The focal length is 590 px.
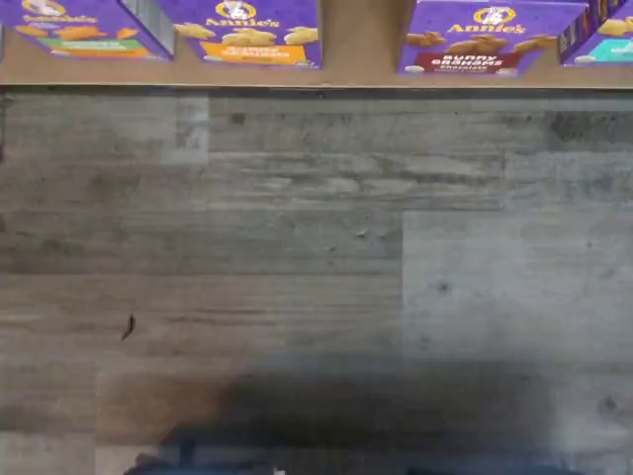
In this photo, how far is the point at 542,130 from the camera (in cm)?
74.5

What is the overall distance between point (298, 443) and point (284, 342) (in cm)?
12.7

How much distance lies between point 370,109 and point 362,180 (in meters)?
0.090

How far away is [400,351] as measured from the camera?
29.53 inches

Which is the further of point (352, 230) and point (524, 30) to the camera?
point (352, 230)

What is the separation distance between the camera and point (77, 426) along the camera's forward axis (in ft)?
2.493

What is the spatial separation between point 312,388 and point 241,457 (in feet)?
0.403

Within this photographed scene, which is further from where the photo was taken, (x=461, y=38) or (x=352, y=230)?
(x=352, y=230)

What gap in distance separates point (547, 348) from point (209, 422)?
0.433 m

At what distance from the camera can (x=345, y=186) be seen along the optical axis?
75.4 cm

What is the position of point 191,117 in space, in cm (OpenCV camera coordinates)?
(-17.0, -16.6, 76.0)

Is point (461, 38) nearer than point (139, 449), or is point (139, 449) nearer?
point (461, 38)

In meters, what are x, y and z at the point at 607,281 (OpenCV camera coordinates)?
(0.350, 0.041, 0.743)

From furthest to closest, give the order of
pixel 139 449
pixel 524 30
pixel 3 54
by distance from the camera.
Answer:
pixel 139 449, pixel 3 54, pixel 524 30

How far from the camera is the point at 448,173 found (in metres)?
0.750

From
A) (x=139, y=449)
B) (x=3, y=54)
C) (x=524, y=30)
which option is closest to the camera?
(x=524, y=30)

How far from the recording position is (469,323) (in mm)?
748

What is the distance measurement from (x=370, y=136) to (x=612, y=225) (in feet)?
1.047

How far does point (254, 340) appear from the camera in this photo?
2.480 ft

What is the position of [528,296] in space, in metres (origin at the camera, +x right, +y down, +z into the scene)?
(0.254, 0.060, 0.746)

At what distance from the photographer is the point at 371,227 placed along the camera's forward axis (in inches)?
29.61

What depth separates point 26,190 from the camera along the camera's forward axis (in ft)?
2.512

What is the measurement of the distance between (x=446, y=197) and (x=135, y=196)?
39.5 cm
